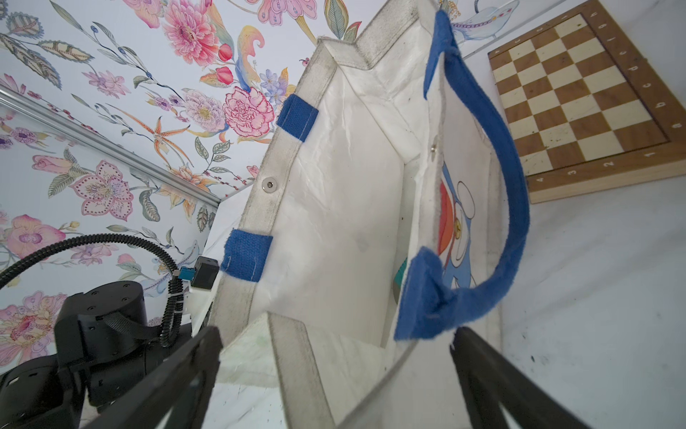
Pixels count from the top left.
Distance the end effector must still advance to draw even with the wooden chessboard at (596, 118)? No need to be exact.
0.20 m

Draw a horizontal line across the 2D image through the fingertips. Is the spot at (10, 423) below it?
yes

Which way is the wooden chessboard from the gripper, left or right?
right

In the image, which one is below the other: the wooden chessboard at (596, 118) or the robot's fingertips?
the robot's fingertips

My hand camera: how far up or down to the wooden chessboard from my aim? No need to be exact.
0.05 m up

